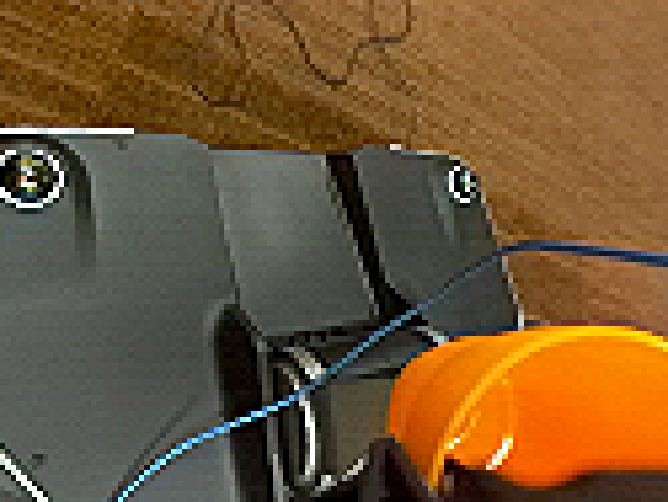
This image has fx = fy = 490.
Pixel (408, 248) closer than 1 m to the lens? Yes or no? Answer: yes
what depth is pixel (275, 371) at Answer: 40.8 cm
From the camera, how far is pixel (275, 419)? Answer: 40.4 cm
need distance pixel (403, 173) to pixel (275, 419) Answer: 38.7 cm
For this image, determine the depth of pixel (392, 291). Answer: 59.5 cm
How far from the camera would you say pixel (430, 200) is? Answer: 67.3 cm
